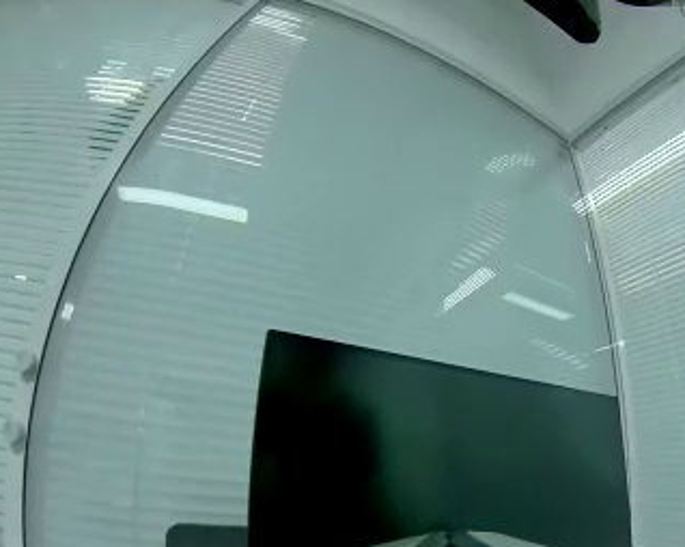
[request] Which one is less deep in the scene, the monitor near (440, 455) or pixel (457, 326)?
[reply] the monitor near (440, 455)
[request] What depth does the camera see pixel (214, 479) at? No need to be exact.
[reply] 400 mm
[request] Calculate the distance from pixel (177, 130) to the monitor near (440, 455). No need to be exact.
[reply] 749 mm
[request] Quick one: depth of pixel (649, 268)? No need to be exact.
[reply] 726 mm
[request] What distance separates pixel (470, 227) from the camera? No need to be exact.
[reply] 772 mm
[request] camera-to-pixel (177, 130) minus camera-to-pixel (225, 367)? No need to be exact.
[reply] 188 mm
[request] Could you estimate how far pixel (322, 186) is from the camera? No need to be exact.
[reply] 696 mm
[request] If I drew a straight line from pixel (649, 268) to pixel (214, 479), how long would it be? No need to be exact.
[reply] 1194 mm
